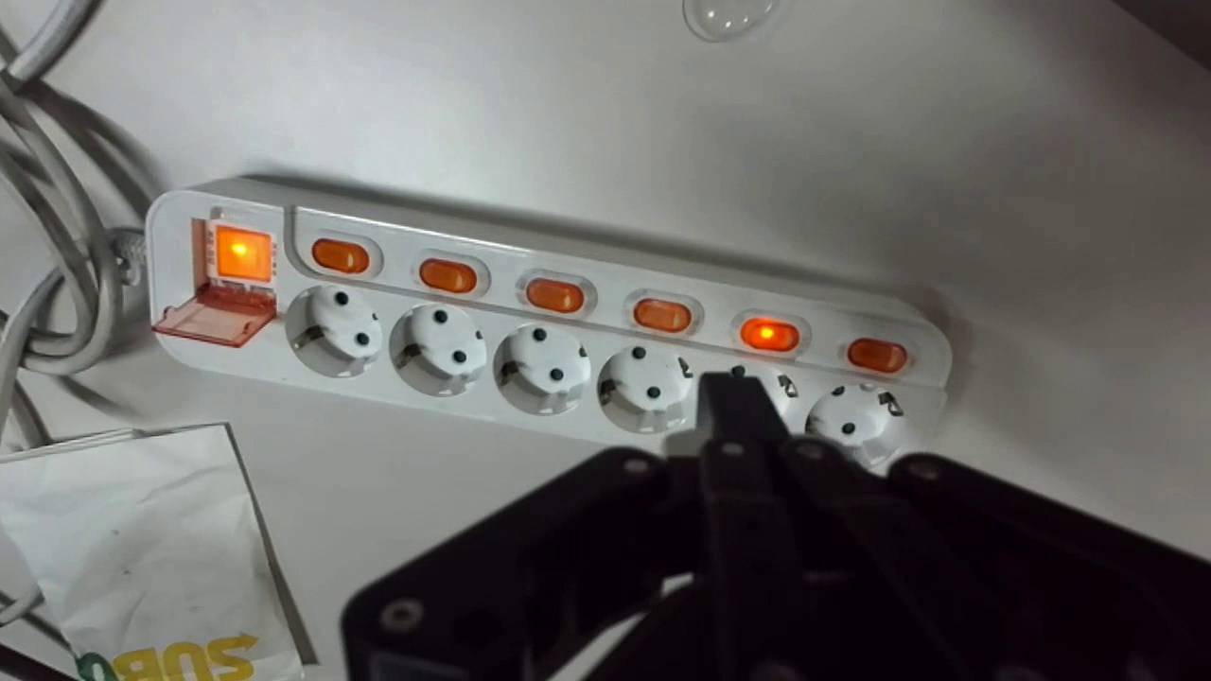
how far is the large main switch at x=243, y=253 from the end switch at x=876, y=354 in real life 251 millimetres.
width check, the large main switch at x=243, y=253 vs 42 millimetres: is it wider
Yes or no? No.
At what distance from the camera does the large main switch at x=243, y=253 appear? 273 millimetres.
